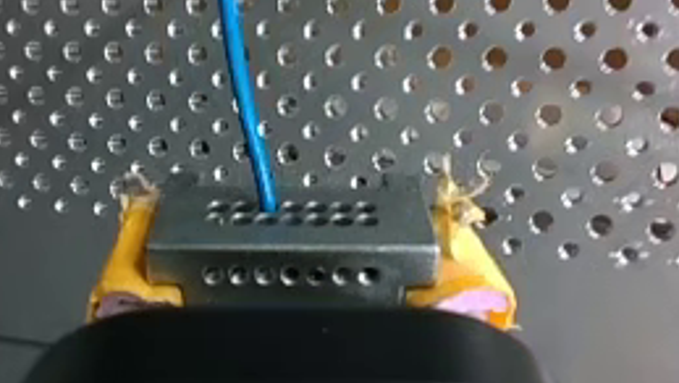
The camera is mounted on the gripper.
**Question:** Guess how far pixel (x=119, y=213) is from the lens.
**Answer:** Around 37.3 centimeters.

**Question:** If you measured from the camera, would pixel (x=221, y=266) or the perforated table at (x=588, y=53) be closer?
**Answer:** Pixel (x=221, y=266) is nearer the lens.

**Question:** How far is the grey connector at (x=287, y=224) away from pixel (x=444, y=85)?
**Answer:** Roughly 21.0 centimeters in a straight line.

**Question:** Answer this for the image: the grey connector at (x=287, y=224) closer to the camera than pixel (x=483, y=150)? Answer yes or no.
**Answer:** Yes

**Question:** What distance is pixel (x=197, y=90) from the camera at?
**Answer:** It's 35.0 centimeters away.

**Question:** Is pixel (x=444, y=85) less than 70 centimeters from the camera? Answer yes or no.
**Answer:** Yes

